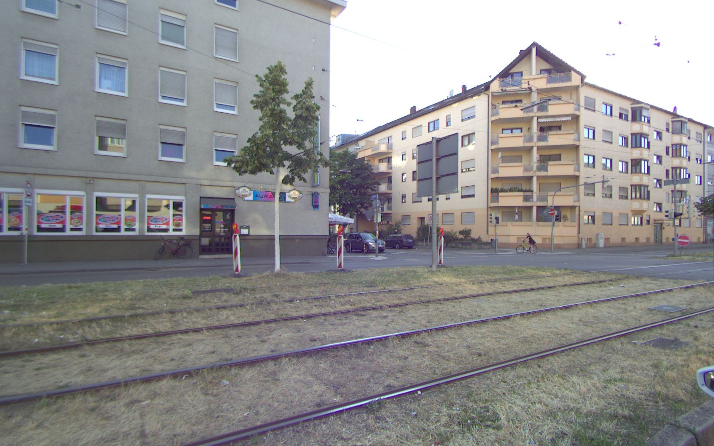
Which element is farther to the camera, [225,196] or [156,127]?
[225,196]

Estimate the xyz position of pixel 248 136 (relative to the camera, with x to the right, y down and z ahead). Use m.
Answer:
(-2.77, -2.13, 9.15)

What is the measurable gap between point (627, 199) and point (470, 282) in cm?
4162

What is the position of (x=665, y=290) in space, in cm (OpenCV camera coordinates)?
(727, 148, 872)

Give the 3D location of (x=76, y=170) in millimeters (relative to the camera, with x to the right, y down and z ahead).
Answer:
(-12375, -2331, 15999)

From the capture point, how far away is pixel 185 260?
1629cm

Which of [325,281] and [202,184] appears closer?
[325,281]

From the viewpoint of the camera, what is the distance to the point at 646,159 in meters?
43.2

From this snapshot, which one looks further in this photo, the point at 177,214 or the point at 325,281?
the point at 177,214

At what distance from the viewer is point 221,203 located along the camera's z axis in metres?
18.5

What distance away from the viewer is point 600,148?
126 ft

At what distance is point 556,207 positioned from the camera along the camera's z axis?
1374 inches

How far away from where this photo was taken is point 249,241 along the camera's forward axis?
20012 mm

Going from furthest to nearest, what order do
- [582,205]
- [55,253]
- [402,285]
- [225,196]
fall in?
1. [582,205]
2. [225,196]
3. [55,253]
4. [402,285]

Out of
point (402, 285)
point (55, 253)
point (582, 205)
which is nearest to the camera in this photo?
point (402, 285)

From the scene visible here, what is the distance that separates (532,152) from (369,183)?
77.8 ft

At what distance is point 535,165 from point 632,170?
1469 centimetres

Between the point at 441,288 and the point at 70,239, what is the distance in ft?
53.4

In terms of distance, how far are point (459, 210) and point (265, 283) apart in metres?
35.2

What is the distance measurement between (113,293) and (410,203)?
4297 centimetres

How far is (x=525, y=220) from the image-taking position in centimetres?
3515

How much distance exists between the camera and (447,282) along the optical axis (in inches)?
370

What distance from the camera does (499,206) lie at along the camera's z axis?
3787 centimetres
